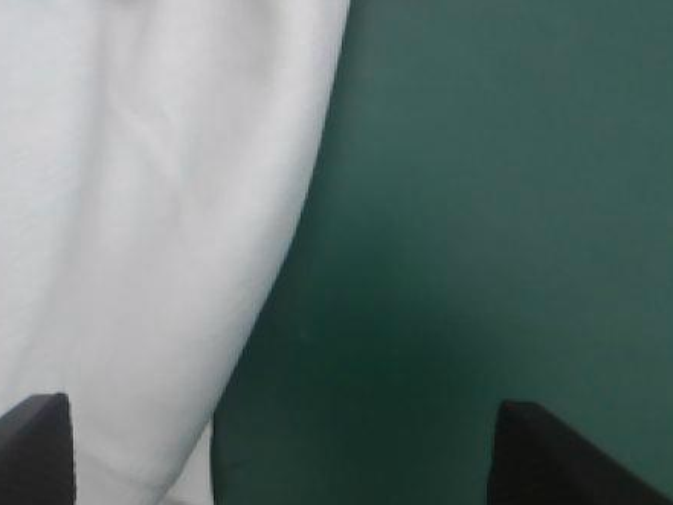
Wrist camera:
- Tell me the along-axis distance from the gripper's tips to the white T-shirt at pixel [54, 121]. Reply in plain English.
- Approximately 10.4 cm.
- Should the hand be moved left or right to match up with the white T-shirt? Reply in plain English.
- Easy: left.
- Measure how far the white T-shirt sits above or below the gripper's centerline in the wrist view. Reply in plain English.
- Looks like 3.4 cm up.
